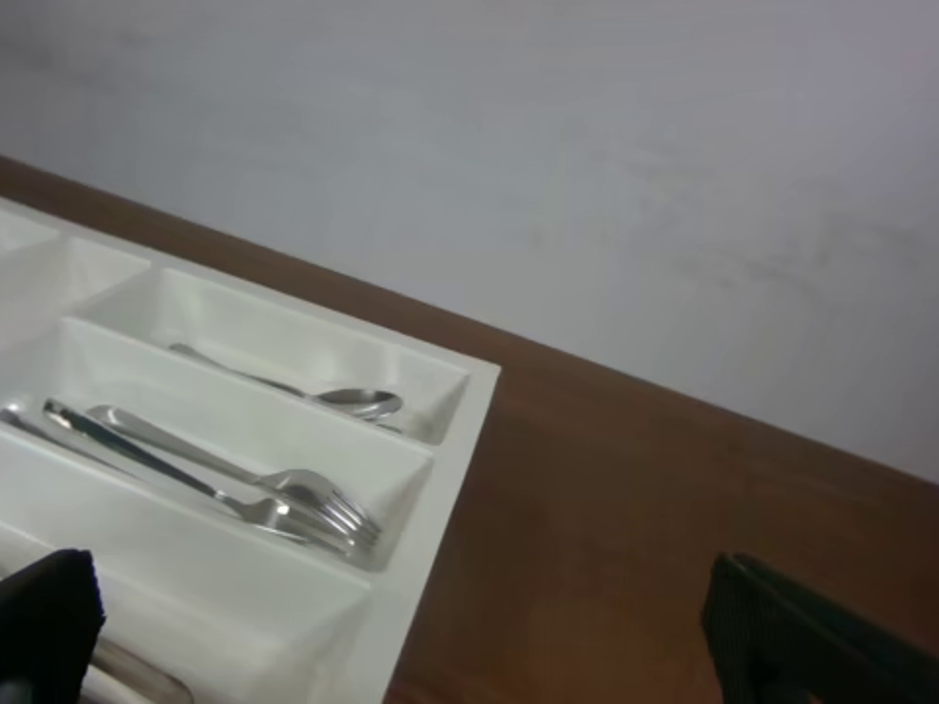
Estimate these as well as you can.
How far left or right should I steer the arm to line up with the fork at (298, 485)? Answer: Left by 5.5 centimeters
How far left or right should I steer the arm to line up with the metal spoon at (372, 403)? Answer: Left by 1.7 centimeters
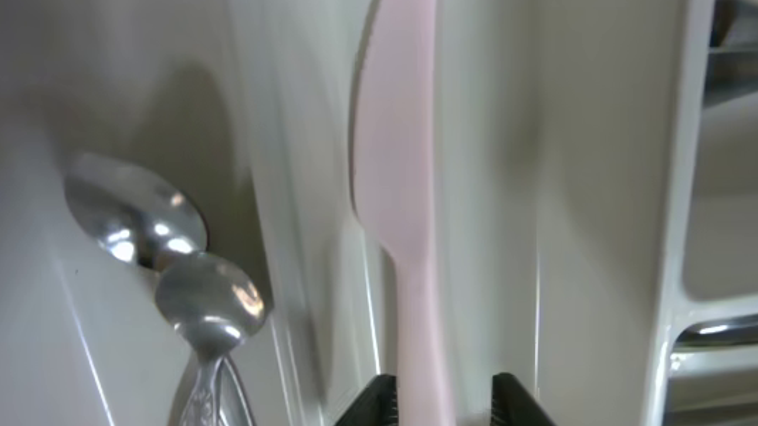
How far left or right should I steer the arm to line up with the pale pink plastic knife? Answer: Left by 1.3 centimeters
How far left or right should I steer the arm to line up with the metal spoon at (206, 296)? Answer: Left by 6.3 centimeters
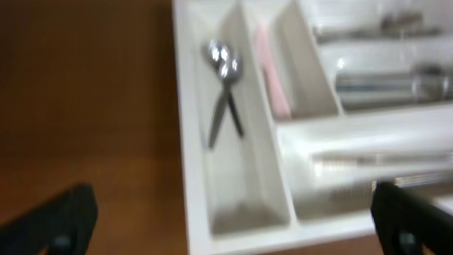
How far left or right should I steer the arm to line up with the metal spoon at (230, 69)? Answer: Left by 0.8 centimeters
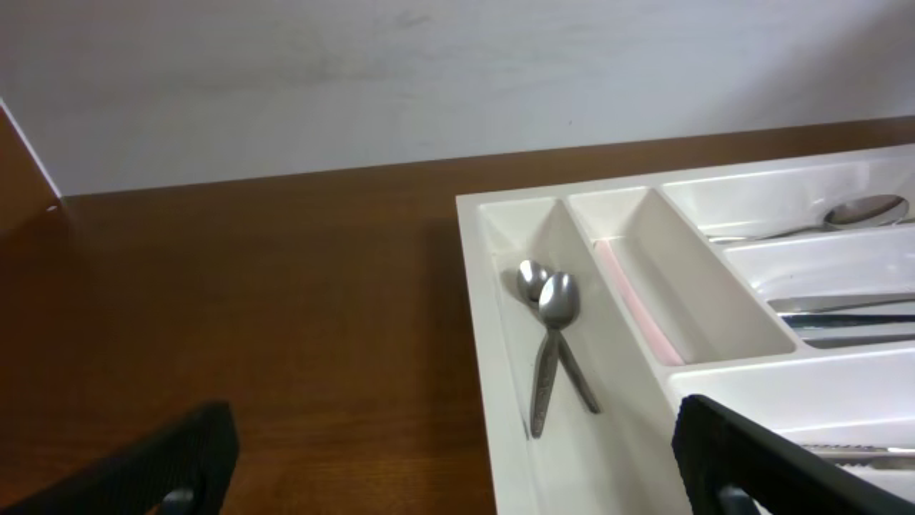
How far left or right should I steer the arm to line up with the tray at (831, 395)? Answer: Right by 20.1 centimeters
